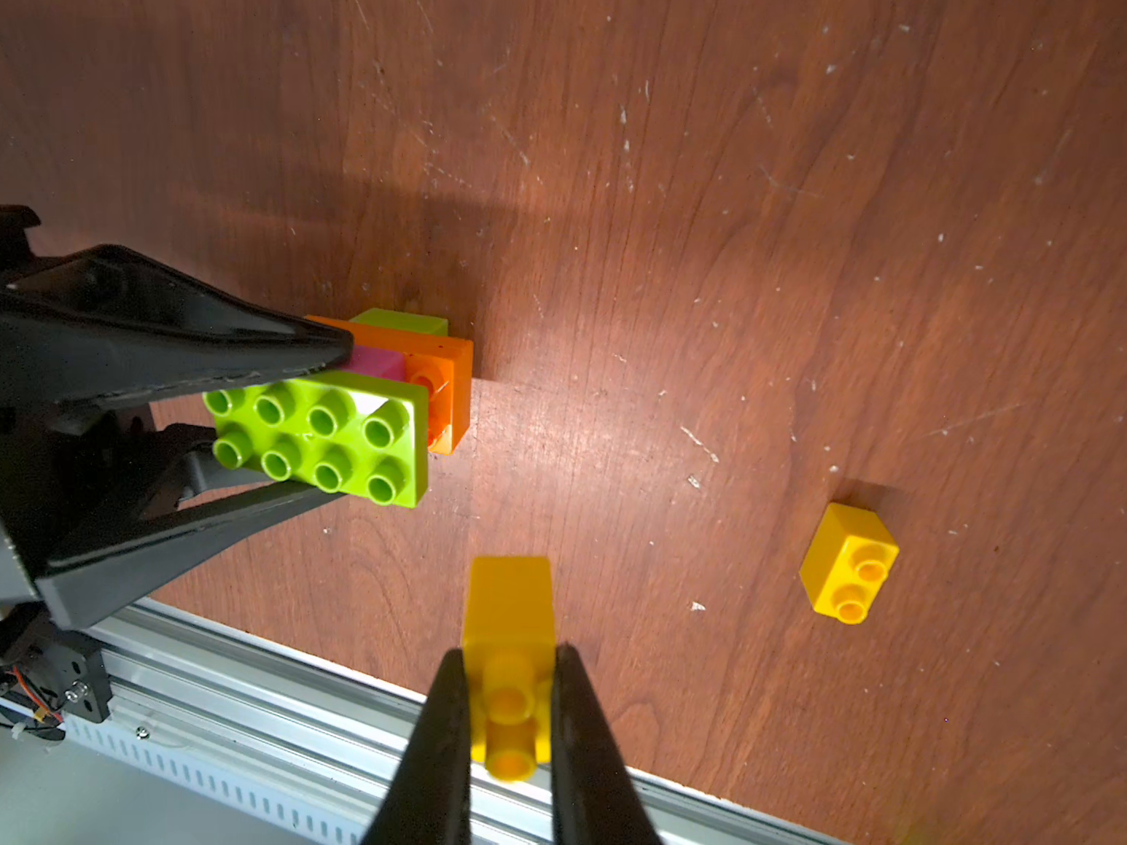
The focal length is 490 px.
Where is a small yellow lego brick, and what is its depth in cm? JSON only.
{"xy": [853, 551], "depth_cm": 16.1}
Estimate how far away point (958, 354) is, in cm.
15.0
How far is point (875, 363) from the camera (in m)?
0.156
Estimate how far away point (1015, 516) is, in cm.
16.2
